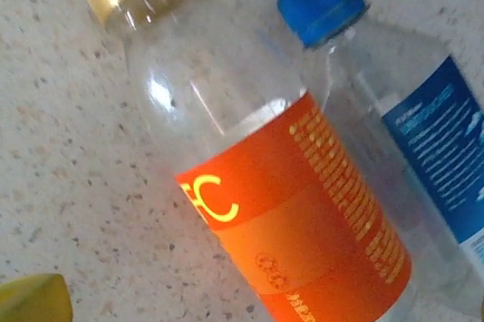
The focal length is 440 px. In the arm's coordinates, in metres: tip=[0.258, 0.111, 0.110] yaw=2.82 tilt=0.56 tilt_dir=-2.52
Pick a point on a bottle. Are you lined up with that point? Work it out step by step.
Bottle: at (261, 164)
Going straight down, the gripper lands at: (218, 237)
Gap right in the image ≈ 0.010 m
Gap up in the image ≈ 0.024 m
Image right, in the arm's axes = (cos(yaw), sin(yaw)) = (cos(2.82), sin(2.82)) = (-0.949, 0.316)
Image up, in the arm's axes = (-sin(yaw), cos(yaw)) = (-0.316, -0.949)
Move = gap right × image right + gap up × image up = 0.010 × (-0.949, 0.316) + 0.024 × (-0.316, -0.949) = (-0.017, -0.020) m
Target = tip + move = (0.258, 0.111) + (-0.017, -0.020) = (0.241, 0.091) m
Length of the move = √((-0.017)² + (-0.020)²) = 0.026 m
Lined up (within 0.02 m)? 0.026 ≥ 0.02, so no
